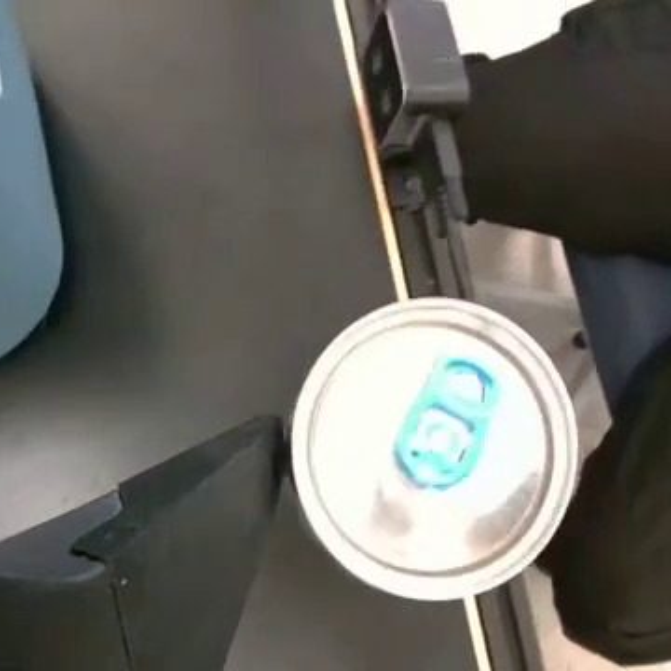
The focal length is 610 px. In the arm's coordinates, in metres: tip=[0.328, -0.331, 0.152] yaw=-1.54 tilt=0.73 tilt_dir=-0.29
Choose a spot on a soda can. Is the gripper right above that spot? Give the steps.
Soda can: at (431, 451)
Where the gripper would land: (479, 446)
Error right in the picture ≈ -0.010 m
Error up in the picture ≈ -0.003 m
Picture right, in the arm's axes = (cos(yaw), sin(yaw)) = (cos(-1.54), sin(-1.54)) = (0.031, -1.000)
Picture up, in the arm's axes = (-sin(yaw), cos(yaw)) = (1.000, 0.031)
Move = error right × picture right + error up × picture up = -0.010 × (0.031, -1.000) + (-0.003) × (1.000, 0.031) = (-0.003, 0.010) m
New position = tip + move = (0.328, -0.331) + (-0.003, 0.010) = (0.325, -0.321) m
Length of the move = √((-0.003)² + 0.010²) = 0.010 m
Lined up (within 0.02 m)? 0.010 < 0.02, so yes
